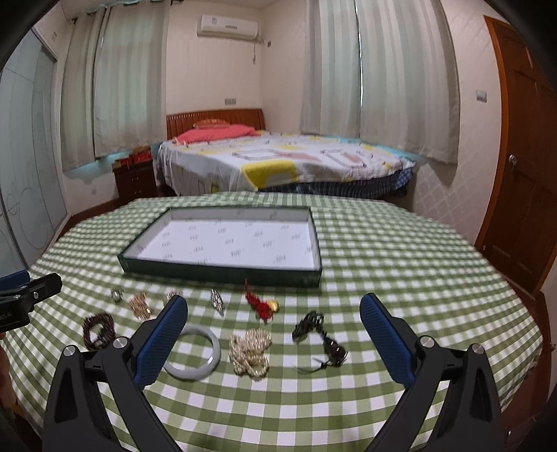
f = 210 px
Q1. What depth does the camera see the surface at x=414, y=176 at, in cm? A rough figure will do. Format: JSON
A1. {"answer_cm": 138}

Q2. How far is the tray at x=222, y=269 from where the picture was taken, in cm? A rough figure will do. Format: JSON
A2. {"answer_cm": 28}

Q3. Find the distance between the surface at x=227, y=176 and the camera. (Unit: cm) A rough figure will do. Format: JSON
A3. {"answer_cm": 74}

